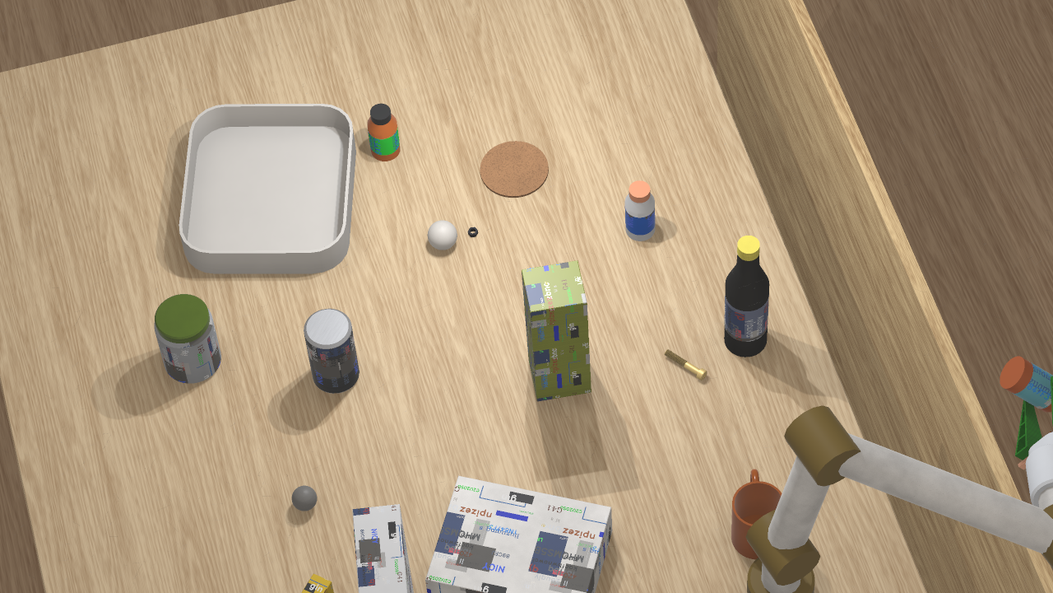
What's the depth of the jar at x=187, y=338 in this frame? [metres] Leave out the unit.
4.01
Range to the bolt at x=687, y=365? [metres] Leave out the unit.
4.07
Range to the spot at x=586, y=305? [metres] Leave out the unit.
3.89
Estimate the camera's range to the spot at x=542, y=558. [metres] Leave out the unit.
3.85
How far into the scene is the bottle at x=640, y=212, counting from the camera? [metres] Leave out the unit.
4.15
